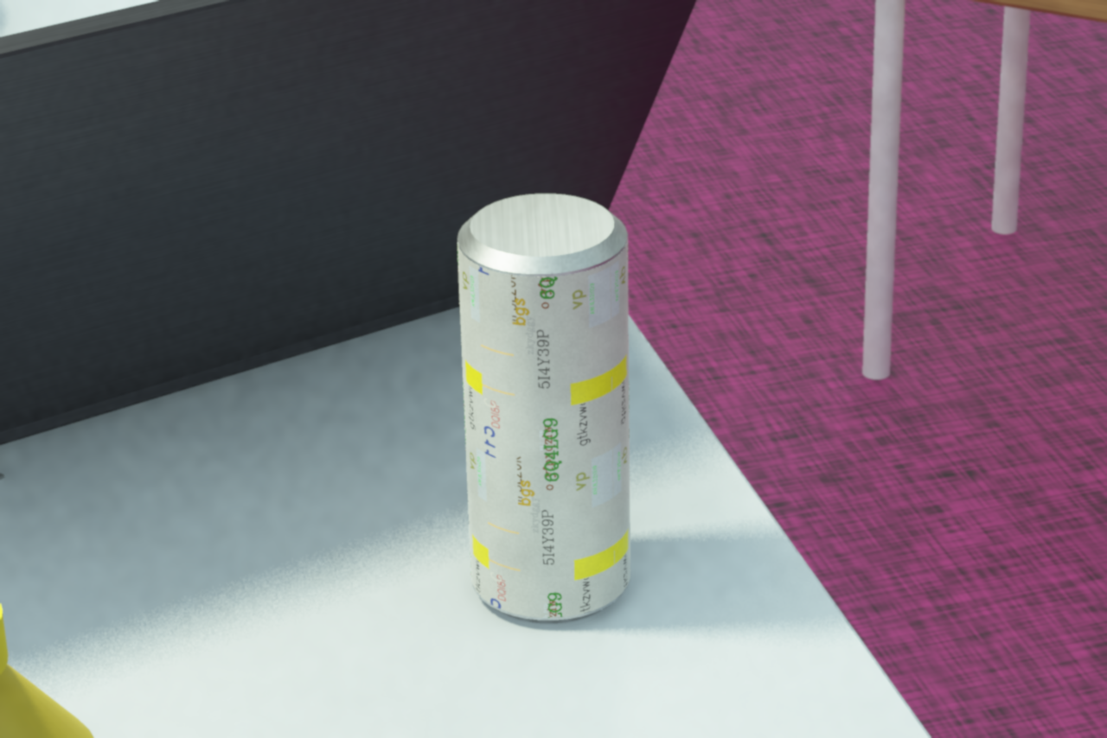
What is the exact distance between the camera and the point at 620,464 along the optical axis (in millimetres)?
914

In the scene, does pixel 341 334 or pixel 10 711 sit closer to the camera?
pixel 10 711

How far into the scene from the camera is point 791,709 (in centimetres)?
88.7

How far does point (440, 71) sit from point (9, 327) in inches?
6.80

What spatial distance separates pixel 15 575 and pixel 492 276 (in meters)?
0.212

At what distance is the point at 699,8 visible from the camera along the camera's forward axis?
3.863 meters

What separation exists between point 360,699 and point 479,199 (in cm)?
24.3

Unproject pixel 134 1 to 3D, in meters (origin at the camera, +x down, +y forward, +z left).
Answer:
(-0.185, 1.432, 0.211)

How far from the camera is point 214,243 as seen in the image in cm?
100.2

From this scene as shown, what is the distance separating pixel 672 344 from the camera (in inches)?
118.79

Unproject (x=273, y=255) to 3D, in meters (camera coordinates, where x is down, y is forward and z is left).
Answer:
(-0.041, 1.028, 0.101)

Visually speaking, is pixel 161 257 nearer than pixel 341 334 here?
Yes

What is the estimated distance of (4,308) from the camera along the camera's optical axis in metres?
0.970

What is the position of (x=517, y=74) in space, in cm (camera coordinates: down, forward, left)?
(-10.4, 101.1, 1.3)

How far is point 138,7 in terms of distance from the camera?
881 millimetres

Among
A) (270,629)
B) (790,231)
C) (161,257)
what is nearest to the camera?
(270,629)

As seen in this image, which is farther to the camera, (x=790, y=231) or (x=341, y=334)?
(x=790, y=231)

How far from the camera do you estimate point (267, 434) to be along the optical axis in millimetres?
1045

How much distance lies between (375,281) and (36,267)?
0.532ft

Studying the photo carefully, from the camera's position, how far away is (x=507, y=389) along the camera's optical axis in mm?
888

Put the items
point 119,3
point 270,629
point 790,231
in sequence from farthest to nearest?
1. point 790,231
2. point 119,3
3. point 270,629

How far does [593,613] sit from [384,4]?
0.211 metres

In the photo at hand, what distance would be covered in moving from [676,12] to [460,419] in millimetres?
169
